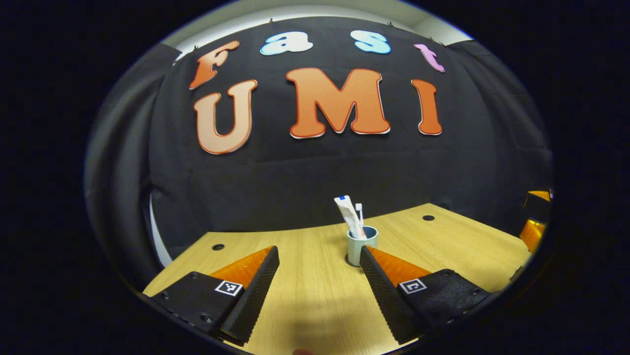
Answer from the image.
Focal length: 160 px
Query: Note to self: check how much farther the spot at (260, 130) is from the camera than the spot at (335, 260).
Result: Measured from the camera, the spot at (260, 130) sits behind the spot at (335, 260) by 116 millimetres.
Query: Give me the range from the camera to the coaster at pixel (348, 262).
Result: Relative to the camera, the coaster at pixel (348, 262) sits at a depth of 399 millimetres.
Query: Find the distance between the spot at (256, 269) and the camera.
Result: The spot at (256, 269) sits 98 millimetres from the camera.
